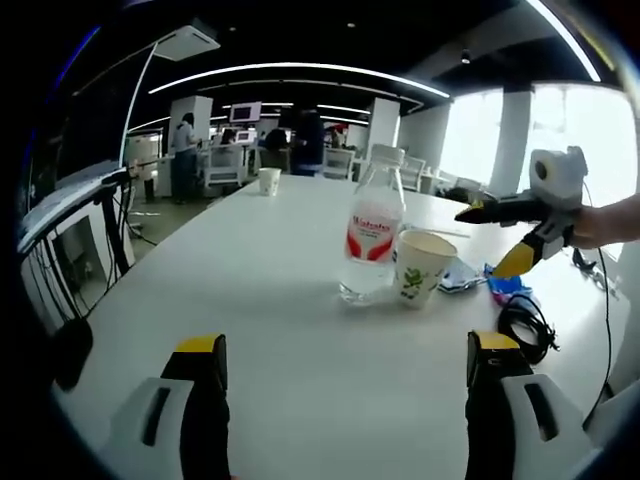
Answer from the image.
What's the distance from my viewpoint to point 286,338?
A) 187 mm B) 264 mm C) 132 mm
A

What is the distance between the camera and point 438,145?
A) 1889 mm B) 8402 mm C) 3984 mm D) 17719 mm
C

Depth to point 466,143, please.
A) 5926 mm B) 3118 mm
B

Point 489,150 vs point 260,327, which is nearer the lens?
A) point 260,327 B) point 489,150
A

Is it point 315,244 or point 303,381 that's farther from the camera?
A) point 315,244 B) point 303,381
A

Using depth, how far is point 438,145 from point 286,338?
A) 2497 mm B) 5014 mm
B

